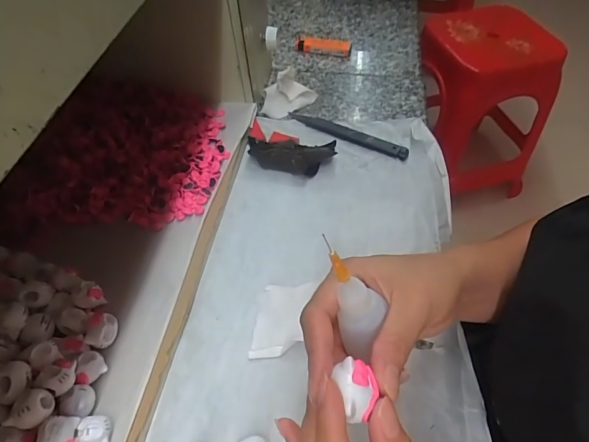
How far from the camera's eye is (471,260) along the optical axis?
250 millimetres

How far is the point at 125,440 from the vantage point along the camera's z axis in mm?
262

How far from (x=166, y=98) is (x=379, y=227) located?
11.10 inches

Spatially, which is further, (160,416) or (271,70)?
(271,70)

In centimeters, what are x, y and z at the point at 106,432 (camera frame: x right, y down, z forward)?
(-12.3, 13.8, 25.6)

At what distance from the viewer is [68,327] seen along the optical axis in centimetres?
29.7

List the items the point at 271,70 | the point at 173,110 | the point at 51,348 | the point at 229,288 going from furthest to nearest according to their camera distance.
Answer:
the point at 271,70 → the point at 173,110 → the point at 229,288 → the point at 51,348

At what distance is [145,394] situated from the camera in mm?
280

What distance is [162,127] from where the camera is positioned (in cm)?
42.1

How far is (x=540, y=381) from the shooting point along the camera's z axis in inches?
8.71

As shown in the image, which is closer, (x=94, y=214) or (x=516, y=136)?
(x=94, y=214)

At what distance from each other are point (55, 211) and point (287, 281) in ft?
0.731

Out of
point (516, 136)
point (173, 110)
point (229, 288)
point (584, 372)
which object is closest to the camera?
point (584, 372)

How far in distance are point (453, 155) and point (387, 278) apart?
109.0cm

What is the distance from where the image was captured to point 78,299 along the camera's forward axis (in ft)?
1.013

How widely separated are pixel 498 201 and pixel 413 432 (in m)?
1.353

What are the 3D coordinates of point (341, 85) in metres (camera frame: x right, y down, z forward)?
(0.062, -0.179, 0.521)

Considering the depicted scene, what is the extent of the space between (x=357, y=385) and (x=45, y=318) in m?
0.245

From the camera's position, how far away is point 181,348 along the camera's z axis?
0.311 meters

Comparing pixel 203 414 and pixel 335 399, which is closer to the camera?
pixel 335 399

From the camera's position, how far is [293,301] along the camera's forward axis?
0.331 meters

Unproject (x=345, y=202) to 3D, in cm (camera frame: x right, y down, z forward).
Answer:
(5.2, -1.9, 39.7)

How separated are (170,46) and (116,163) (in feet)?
0.463
